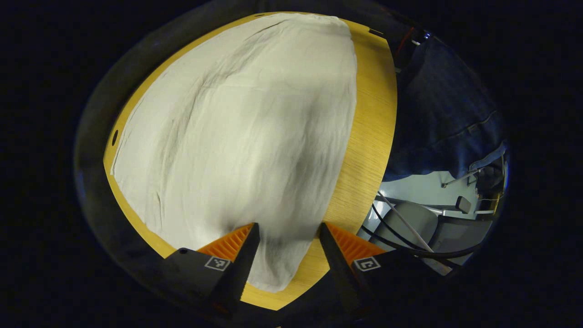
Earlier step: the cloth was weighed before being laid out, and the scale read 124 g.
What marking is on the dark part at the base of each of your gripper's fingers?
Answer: Each has a small black-and-white square marker.
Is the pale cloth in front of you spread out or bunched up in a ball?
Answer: The cloth is spread out, with some wrinkles in it.
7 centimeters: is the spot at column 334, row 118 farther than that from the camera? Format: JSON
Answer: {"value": true}
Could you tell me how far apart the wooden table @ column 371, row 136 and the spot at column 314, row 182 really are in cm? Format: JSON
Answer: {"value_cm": 8.8}
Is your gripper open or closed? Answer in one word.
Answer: Open
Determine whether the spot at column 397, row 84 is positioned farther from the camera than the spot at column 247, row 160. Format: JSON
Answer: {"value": true}
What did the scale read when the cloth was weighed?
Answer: 124 g
